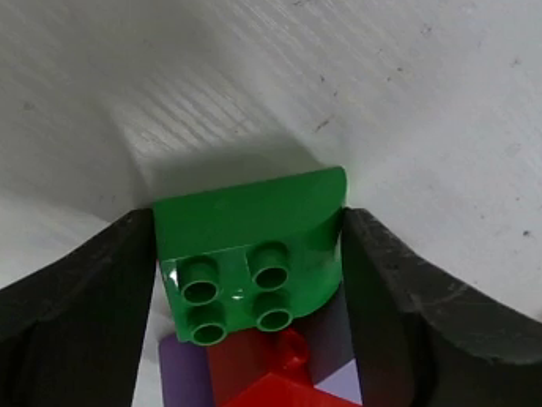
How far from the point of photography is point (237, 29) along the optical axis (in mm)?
119

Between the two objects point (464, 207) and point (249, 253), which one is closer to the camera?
point (249, 253)

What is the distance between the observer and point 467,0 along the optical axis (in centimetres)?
12.6

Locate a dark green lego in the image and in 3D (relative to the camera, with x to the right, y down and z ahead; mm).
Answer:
[251,256], at (-4, 11, 137)

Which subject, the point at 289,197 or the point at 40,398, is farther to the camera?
the point at 289,197

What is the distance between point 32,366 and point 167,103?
0.07 meters

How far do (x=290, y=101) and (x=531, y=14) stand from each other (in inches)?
2.21

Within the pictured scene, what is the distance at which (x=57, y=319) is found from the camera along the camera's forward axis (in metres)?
0.08

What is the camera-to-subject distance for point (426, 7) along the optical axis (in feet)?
0.41

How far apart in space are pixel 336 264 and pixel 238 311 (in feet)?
0.09

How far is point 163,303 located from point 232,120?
62 millimetres

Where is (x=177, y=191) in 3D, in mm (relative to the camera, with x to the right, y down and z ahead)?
(-22, -3, 145)

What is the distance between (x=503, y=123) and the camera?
0.15m

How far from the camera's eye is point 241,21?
11.8cm

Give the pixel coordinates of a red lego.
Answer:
(279, 388)

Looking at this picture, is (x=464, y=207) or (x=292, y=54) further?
(x=464, y=207)

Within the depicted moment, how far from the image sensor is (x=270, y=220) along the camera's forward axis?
13.9cm

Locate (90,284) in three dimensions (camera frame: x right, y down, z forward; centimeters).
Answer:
(-2.8, 1.3, 9.7)

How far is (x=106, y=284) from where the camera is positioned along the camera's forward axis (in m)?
0.10
